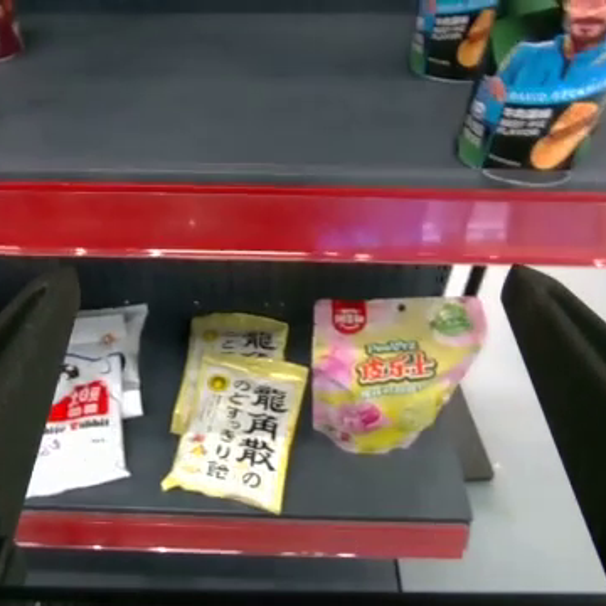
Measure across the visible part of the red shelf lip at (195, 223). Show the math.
Physical size: about 3.9 cm
Edges: (195, 258), (196, 185)
Size in the image = sqrt((196 - 195)^2 + (258 - 185)^2) = 73 px
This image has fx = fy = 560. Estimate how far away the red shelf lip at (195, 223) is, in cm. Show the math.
Distance from the camera = focal length * physical size / size in the image = 560 * 3.9 / 73 = 29.9 cm
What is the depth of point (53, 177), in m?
0.30
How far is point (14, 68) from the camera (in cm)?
42.0
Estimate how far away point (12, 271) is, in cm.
76.4
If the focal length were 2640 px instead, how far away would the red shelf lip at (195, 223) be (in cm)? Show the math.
Distance from the camera = focal length * physical size / size in the image = 2640 * 3.9 / 73 = 141.0 cm
